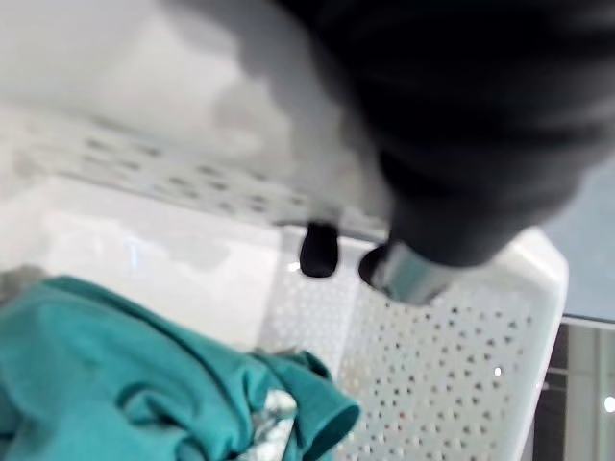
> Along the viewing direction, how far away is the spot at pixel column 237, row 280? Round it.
9 inches
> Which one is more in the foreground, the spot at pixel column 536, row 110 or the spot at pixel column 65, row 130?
the spot at pixel column 536, row 110
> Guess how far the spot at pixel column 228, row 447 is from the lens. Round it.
5 inches
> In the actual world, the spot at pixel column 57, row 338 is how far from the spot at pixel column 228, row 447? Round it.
3 inches
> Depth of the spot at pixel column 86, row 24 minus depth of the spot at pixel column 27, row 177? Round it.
-4 inches
